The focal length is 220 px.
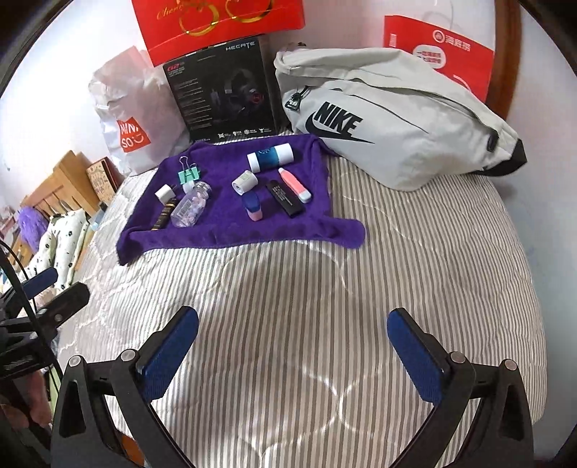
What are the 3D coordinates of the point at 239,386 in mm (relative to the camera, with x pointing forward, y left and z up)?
(199, 57, -151)

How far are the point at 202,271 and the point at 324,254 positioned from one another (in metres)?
0.164

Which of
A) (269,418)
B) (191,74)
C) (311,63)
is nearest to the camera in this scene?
(269,418)

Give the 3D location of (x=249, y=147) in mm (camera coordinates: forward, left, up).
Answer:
(383, 83, 185)

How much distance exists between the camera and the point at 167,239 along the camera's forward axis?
11.51 inches

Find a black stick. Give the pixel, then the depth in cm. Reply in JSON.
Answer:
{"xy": [284, 198], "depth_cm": 31.4}

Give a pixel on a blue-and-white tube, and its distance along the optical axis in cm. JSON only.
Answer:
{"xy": [269, 157], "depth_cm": 34.7}

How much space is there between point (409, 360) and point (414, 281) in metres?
0.186

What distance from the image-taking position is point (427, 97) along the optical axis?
19.3 centimetres

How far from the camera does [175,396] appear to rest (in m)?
0.192

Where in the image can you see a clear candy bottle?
(190,208)

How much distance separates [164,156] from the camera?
1.430 ft

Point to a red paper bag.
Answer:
(439, 50)

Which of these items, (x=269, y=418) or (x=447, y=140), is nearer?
(x=269, y=418)

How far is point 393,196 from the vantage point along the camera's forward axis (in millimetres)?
316

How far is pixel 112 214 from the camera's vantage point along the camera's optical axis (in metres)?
0.395

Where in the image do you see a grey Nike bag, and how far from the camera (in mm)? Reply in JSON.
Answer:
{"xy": [390, 119], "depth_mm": 243}

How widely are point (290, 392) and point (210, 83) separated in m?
0.520

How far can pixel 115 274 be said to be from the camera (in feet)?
0.988

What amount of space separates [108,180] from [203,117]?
56.5 centimetres

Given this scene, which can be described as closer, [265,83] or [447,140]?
[447,140]

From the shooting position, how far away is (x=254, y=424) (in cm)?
17.4

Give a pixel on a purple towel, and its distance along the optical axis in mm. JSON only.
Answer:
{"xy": [230, 234], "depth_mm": 276}
